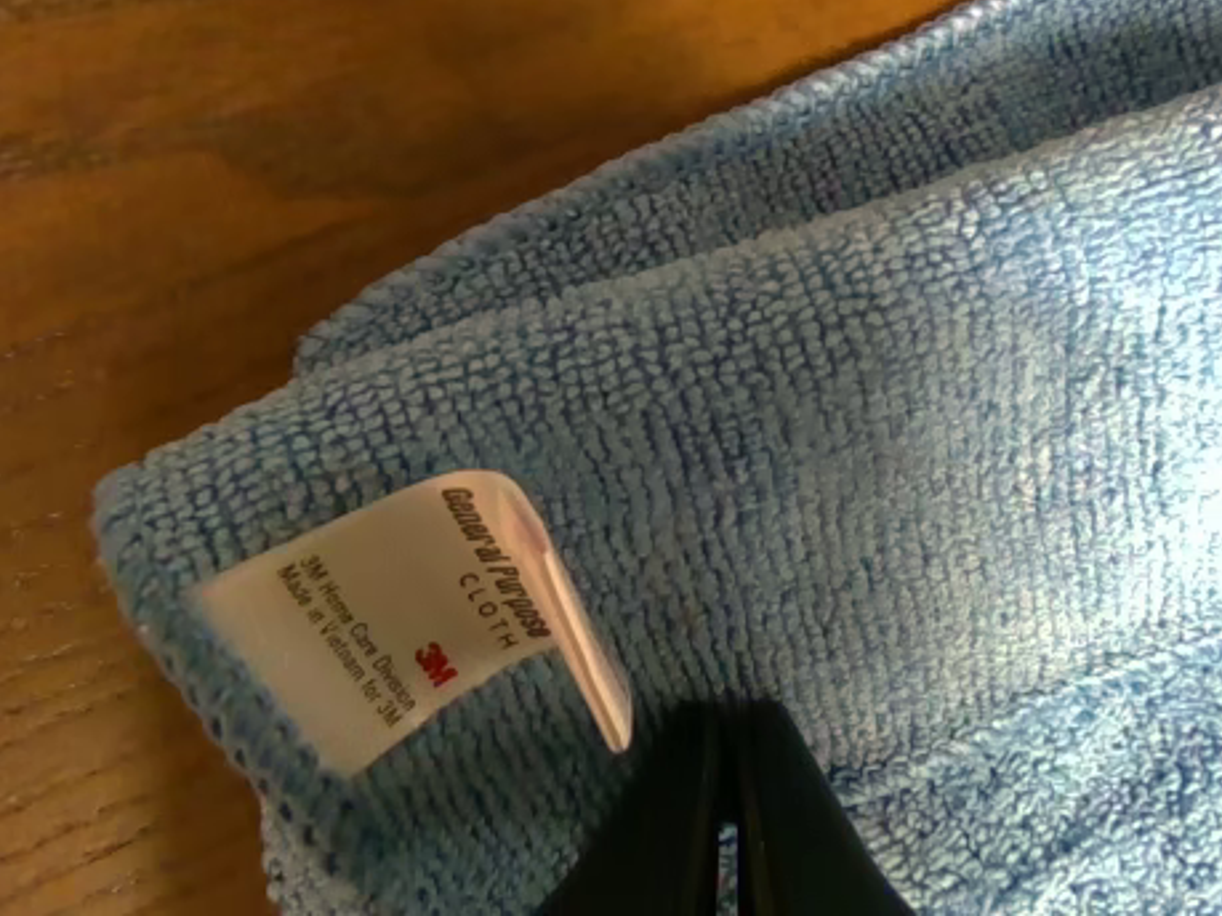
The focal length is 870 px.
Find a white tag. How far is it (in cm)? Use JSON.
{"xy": [398, 605], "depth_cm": 7.8}
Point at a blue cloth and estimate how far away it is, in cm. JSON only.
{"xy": [1007, 382], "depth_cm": 8.8}
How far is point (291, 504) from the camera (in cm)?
7.5
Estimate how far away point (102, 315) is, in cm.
8.4
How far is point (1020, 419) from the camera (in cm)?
8.9
